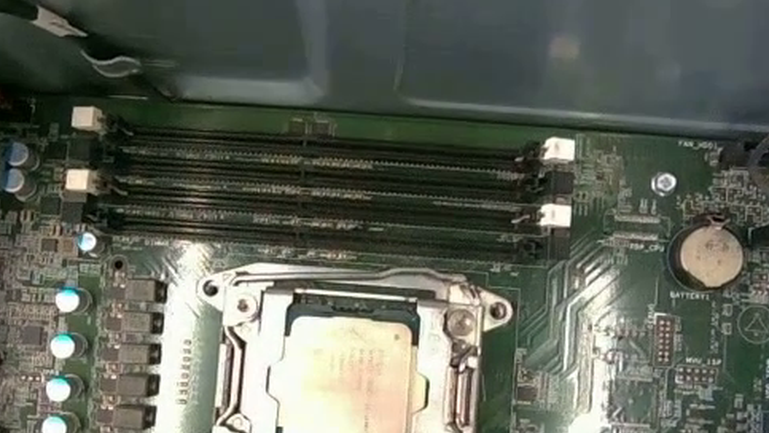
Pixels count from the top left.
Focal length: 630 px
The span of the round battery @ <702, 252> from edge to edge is 2.3 cm.
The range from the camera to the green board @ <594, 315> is 20.6 cm.
